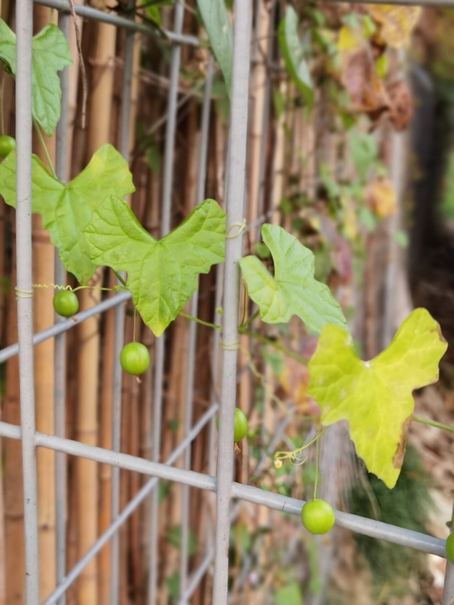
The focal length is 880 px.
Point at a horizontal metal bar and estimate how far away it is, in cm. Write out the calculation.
Pixel: (346, 521)
Endpoints: (231, 488), (444, 548)
Apparent size = sqrt((444 - 231)**2 + (548 - 488)**2) = 221 px
Physical size ~ 8.2 cm
Depth = focal length * physical size / apparent size = 880 * 8.2 / 221 = 32.7 cm
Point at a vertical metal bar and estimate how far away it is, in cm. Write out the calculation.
Pixel: (161, 341)
Endpoints: (148, 603), (178, 2)
Apparent size = sqrt((178 - 148)**2 + (603 - 2)**2) = 602 px
Physical size ~ 36.0 cm
Depth = focal length * physical size / apparent size = 880 * 36.0 / 602 = 52.6 cm
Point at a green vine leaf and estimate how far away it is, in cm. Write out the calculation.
Pixel: (376, 388)
Endpoints: (357, 453), (417, 308)
Apparent size = sqrt((417 - 357)**2 + (453 - 308)**2) = 157 px
Physical size ~ 5.7 cm
Depth = focal length * physical size / apparent size = 880 * 5.7 / 157 = 31.9 cm
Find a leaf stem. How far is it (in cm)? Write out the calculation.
Pixel: (273, 345)
Endpoints: (239, 327), (307, 362)
Apparent size = sqrt((307 - 239)**2 + (362 - 327)**2) = 76 px
Physical size ~ 4.1 cm
Depth = focal length * physical size / apparent size = 880 * 4.1 / 76 = 47.5 cm
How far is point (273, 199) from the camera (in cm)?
69.7
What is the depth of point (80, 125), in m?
0.476
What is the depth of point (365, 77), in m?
0.718
